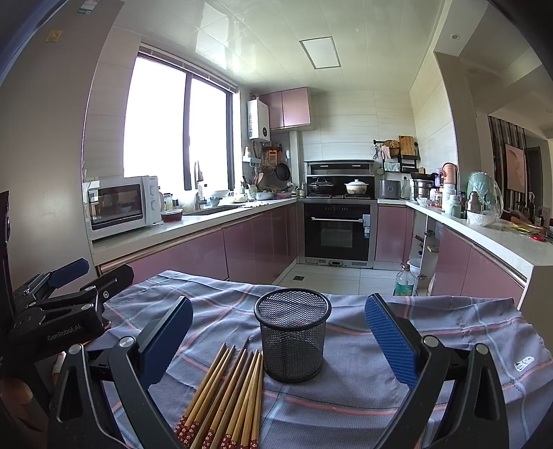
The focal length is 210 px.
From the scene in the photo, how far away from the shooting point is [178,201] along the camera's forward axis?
1.503 m

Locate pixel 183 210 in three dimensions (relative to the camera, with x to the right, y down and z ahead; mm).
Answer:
(-725, -223, 1519)

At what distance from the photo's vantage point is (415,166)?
2.211m

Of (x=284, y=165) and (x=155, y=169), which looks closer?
(x=155, y=169)

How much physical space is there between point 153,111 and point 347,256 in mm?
2442

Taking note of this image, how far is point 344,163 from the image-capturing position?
8.289ft

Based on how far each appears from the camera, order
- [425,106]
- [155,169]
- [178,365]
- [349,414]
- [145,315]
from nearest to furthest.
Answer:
[349,414] < [178,365] < [145,315] < [155,169] < [425,106]

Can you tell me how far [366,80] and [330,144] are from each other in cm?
104.6

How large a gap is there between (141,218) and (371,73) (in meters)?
2.645

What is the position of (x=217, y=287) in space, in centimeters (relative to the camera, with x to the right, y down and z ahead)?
(-14.1, 11.5, 48.1)

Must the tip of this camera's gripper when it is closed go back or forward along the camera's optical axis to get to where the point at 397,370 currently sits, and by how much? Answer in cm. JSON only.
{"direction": "back", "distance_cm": 6.0}

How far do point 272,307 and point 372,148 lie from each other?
2793mm

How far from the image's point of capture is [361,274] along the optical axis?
2180mm

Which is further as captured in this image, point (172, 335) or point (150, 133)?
point (150, 133)

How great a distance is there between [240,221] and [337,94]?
2.389 m

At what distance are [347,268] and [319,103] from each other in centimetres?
226.6

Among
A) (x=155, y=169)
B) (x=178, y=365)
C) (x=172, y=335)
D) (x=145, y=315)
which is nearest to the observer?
(x=172, y=335)

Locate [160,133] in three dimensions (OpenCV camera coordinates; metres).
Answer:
(-0.949, -0.850, 1.371)

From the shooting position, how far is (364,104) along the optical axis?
2.270 metres

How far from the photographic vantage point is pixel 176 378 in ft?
0.716

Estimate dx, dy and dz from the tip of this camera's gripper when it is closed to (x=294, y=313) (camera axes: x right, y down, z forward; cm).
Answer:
(2.0, 5.9, 13.1)

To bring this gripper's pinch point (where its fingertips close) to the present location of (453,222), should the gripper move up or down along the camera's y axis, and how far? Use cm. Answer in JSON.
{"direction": "up", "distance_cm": 11.8}

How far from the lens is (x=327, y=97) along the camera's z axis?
242.6cm

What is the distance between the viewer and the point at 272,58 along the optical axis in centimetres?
157.9

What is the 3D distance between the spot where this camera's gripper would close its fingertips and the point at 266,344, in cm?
13.5

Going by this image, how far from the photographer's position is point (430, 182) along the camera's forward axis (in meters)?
1.535

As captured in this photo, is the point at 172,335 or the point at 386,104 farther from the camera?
the point at 386,104
